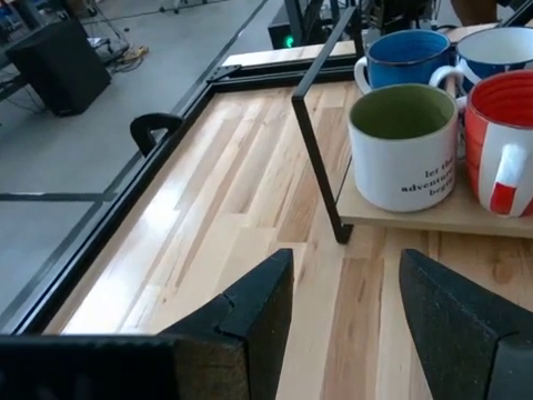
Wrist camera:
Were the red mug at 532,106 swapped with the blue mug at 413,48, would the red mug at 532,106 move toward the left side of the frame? Yes.
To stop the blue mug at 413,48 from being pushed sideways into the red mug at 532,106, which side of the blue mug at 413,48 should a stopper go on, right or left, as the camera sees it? Right.
